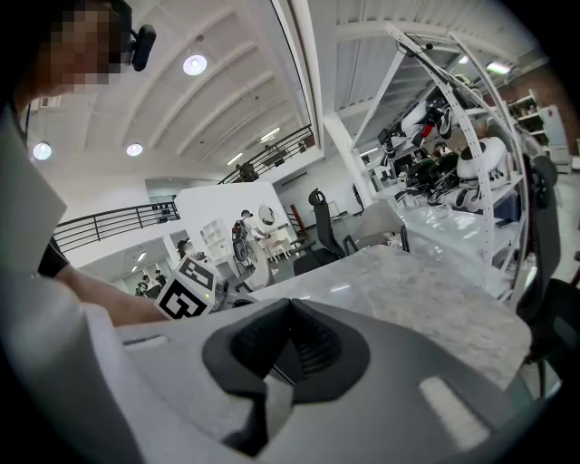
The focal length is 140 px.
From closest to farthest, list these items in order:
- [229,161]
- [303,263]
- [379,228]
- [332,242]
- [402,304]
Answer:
[402,304]
[379,228]
[332,242]
[303,263]
[229,161]

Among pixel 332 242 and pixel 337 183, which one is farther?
pixel 337 183

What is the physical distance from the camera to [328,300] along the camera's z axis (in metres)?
0.41

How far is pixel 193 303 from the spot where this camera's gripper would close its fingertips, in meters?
0.12

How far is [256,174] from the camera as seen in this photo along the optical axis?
525.7 cm

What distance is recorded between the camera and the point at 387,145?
941 mm

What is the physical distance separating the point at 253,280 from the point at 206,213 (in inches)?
149.64

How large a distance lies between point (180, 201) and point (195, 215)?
3.061 feet

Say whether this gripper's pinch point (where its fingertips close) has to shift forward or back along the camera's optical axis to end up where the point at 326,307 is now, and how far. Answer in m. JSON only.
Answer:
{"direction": "back", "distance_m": 0.021}

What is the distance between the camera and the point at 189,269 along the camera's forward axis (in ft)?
0.55

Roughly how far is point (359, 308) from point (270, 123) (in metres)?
8.32

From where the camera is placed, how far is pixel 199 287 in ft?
0.49

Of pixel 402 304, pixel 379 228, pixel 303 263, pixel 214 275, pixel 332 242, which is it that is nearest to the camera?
pixel 214 275

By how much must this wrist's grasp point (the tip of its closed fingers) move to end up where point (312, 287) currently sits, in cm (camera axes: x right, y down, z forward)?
(9.6, 17.6, 41.8)

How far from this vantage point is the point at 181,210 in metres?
4.28

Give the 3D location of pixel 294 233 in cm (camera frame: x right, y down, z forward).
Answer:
(10.3, 6.2, 365.4)

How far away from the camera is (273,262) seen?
3857 millimetres

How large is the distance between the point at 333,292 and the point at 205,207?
4742 millimetres

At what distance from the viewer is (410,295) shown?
253 mm

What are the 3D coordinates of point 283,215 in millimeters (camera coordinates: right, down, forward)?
(-190, -428, 3668)

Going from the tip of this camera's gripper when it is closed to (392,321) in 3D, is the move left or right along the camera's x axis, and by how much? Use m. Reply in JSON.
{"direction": "right", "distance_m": 0.231}

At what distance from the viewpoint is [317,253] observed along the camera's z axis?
1659mm

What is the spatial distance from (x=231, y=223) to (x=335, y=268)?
397.1cm

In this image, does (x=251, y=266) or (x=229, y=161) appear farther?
(x=229, y=161)

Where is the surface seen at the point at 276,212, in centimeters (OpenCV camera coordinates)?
(-36.5, -50.6, 368.9)

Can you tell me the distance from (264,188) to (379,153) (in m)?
5.91
